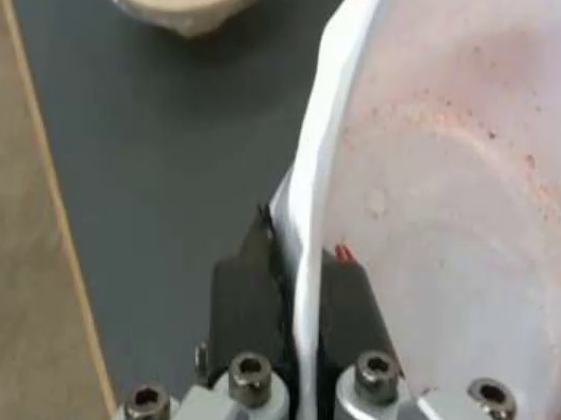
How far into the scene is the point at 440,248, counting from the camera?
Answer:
Roughly 19.5 cm.
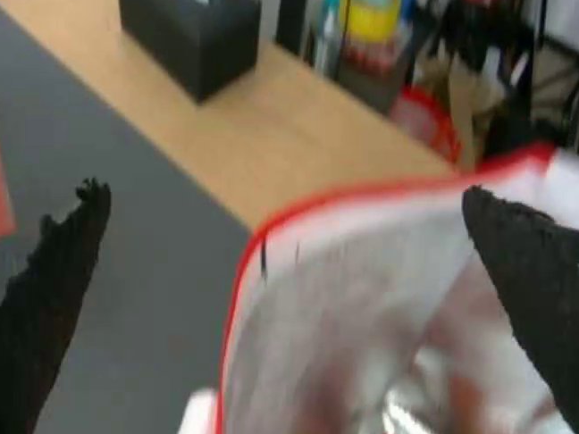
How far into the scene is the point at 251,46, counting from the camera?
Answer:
Roughly 66.1 cm.
